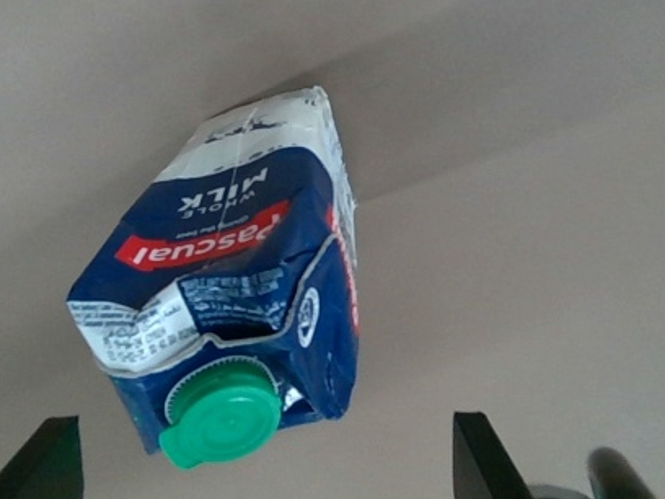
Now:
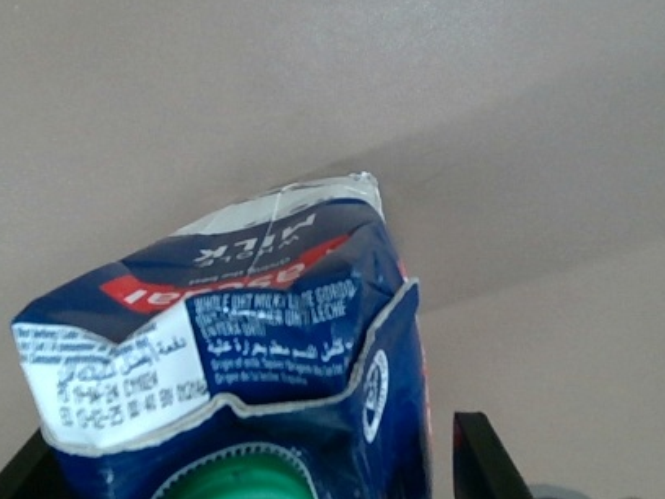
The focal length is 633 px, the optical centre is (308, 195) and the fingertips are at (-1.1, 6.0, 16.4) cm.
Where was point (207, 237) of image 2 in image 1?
[186, 181]
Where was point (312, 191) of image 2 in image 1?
[266, 134]
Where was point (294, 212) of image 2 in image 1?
[252, 160]
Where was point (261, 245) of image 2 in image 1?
[227, 196]
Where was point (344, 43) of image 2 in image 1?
out of view
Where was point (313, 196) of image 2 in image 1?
[267, 142]
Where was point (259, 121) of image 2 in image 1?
[223, 47]
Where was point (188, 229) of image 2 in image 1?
[170, 171]
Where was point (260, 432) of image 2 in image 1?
[234, 352]
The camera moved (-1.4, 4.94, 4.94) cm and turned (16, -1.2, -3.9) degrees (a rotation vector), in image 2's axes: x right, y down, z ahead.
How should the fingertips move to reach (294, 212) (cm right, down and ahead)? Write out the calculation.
Match in image 1: (252, 160)
Lens distortion: small
Corrected for the turn = (252, 160) rotated by (-16, 1.2, 3.9) degrees = (261, 336)
Shift in y = 336 - 212 = 124 px
Pixels from centre = 336 - 195 = 141 px
Depth = (focal length * move down - pixels from centre * move ahead) / shift = (633 * 4.94 - 141 * 4.94) / 124 = (3127.02 - 696.54) / 124 = 2430.48 / 124 = 19.6 cm
Right of the camera = (x - centre x) * depth / focal length = (294 - 308) * 19.6 / 633 = -0.4 cm
Down from the camera = (y - centre y) * depth / focal length = (212 - 195) * 19.6 / 633 = 0.5 cm
Offset = (right, down, depth) - fingertips = (-0.4, 0.5, 19.6) - (-1.1, 6.0, 16.4) = (0.7, -5.5, 3.2) cm
Would the fingertips close on that exact spot? no
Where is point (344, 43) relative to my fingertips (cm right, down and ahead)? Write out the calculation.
Match in image 1: out of view, so can't triangulate
Estimated depth ~ 29.3 cm
Right of the camera = (x - centre x) * depth / focal length = (344 - 308) * 29.3 / 633 = 1.7 cm
Down from the camera = (y - centre y) * depth / focal length = (43 - 195) * 29.3 / 633 = -7.0 cm
Offset = (right, down, depth) - fingertips = (1.7, -7.0, 29.3) - (-1.1, 6.0, 16.4) = (2.8, -13.0, 12.9) cm
Would the fingertips close on that exact spot? no
